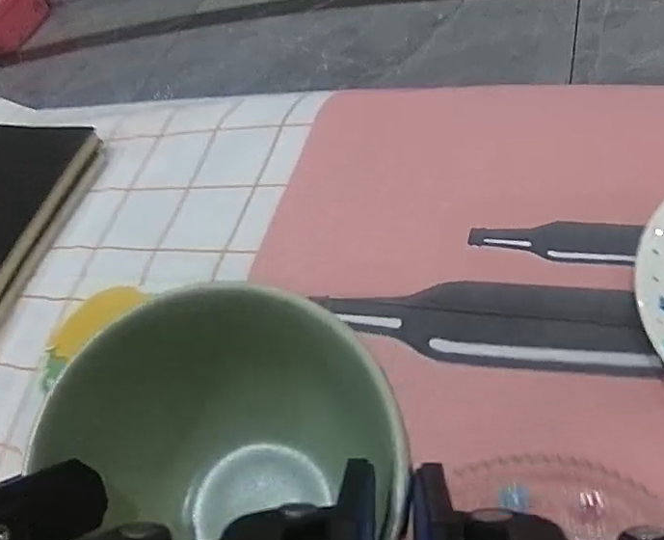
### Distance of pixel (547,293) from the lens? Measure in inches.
Approximately 12.3 inches.

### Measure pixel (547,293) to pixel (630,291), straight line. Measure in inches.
Around 1.5 inches, point to point.

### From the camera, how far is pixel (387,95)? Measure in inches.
Roughly 17.0 inches from the viewpoint.

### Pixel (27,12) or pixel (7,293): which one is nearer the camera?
Pixel (7,293) is closer.

